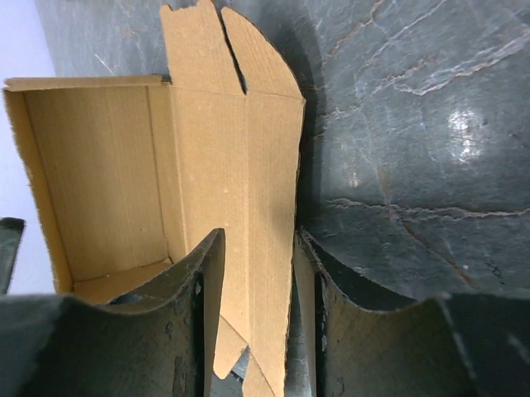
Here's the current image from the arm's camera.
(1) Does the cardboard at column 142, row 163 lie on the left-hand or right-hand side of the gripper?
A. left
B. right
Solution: A. left
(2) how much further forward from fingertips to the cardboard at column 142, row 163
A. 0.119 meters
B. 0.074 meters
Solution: A. 0.119 meters
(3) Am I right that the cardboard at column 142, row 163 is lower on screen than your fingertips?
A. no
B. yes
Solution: A. no
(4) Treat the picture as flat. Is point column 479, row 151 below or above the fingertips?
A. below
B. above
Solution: B. above
